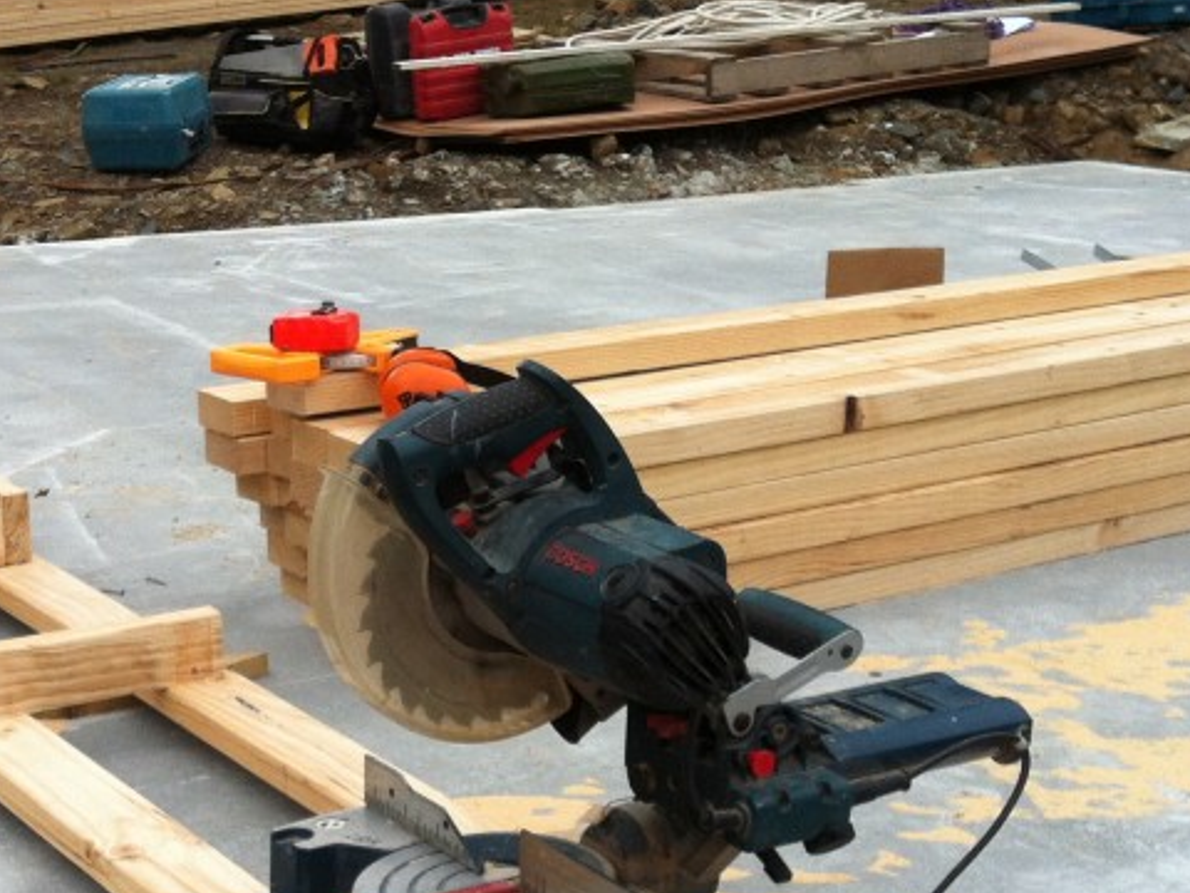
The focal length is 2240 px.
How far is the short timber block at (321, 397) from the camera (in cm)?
430.1
